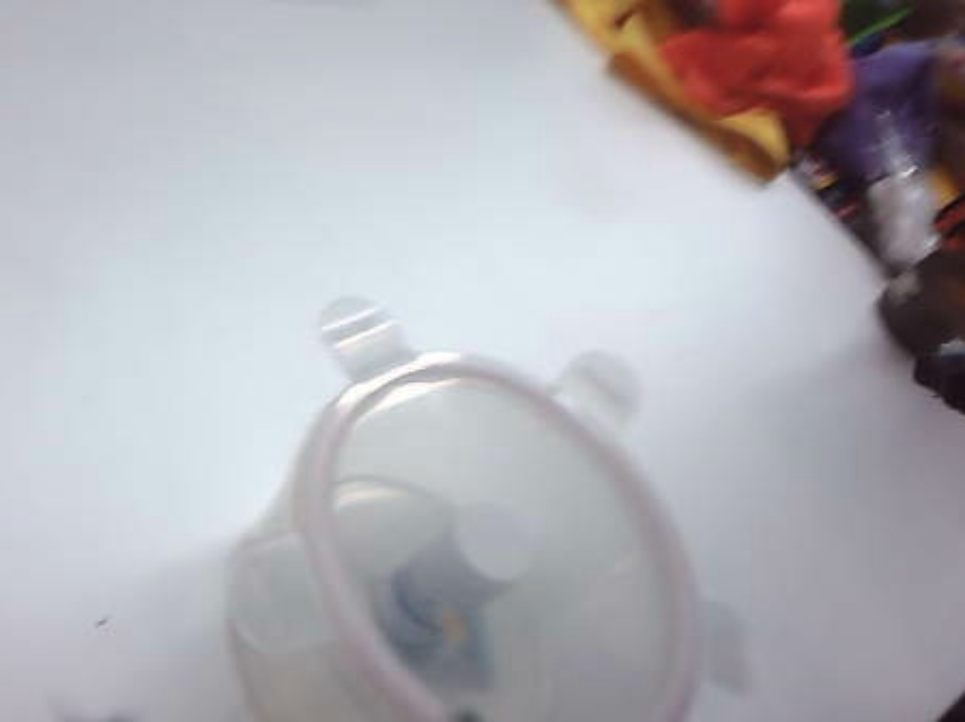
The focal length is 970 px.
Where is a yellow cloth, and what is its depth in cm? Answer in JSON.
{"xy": [620, 11], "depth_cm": 81.4}
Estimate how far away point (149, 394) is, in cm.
39.7
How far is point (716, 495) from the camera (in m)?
0.535
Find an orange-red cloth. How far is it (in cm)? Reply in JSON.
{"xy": [772, 54], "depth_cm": 80.8}
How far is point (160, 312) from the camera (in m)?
0.425
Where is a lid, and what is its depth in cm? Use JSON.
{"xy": [499, 566], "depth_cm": 34.2}
